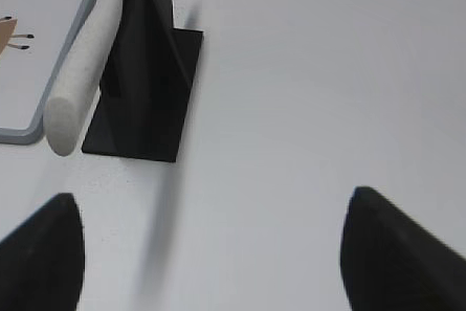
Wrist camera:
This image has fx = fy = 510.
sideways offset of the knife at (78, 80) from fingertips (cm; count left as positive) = 7
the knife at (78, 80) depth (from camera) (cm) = 27
